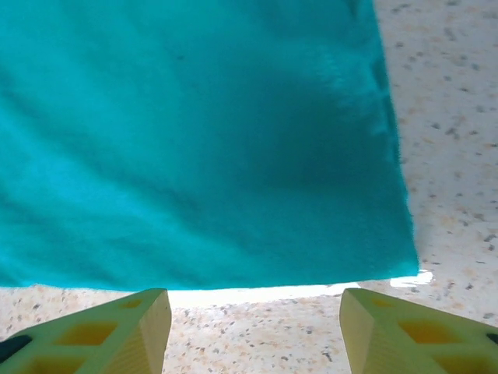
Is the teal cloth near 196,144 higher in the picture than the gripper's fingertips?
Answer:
Yes.
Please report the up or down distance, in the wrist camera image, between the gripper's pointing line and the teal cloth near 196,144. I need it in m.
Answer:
0.029 m up.
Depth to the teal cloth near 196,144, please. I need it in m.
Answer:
0.139 m.
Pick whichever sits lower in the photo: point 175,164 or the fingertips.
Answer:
The fingertips.
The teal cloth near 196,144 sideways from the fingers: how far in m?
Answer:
0.026 m left.
